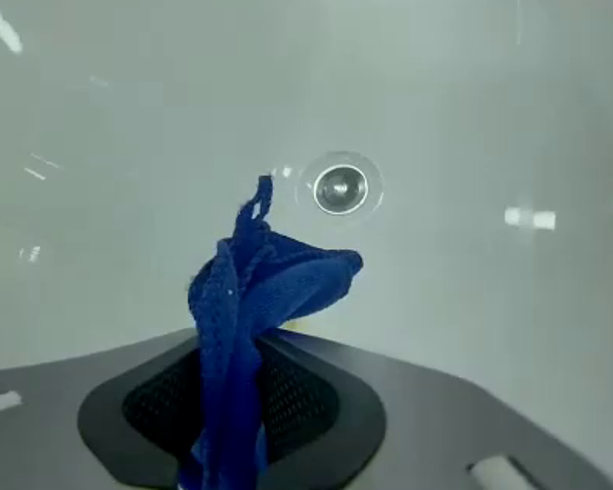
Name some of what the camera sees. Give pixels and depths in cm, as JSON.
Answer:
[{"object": "drain", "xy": [342, 188], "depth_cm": 29.3}, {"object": "blue cloth", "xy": [245, 321], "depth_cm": 9.0}]

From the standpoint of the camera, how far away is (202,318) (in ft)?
0.260

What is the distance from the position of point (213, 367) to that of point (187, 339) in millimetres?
15

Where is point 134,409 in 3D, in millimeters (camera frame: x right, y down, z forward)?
(-42, 47, 47)

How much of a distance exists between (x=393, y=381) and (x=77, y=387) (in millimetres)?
88

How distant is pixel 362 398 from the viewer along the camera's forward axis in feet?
0.196

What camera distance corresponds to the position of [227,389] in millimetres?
82

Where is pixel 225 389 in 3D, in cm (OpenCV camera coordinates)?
(-2.8, 5.7, 8.1)

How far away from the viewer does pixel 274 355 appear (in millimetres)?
83

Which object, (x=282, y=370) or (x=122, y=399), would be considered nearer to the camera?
(x=122, y=399)

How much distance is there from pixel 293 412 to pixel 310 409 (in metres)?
0.011

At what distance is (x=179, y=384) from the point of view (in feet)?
0.223

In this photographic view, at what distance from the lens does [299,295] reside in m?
0.107

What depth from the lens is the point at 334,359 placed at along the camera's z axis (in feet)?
0.257

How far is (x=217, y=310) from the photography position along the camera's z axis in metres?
0.081

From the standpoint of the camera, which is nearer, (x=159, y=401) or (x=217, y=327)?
(x=159, y=401)
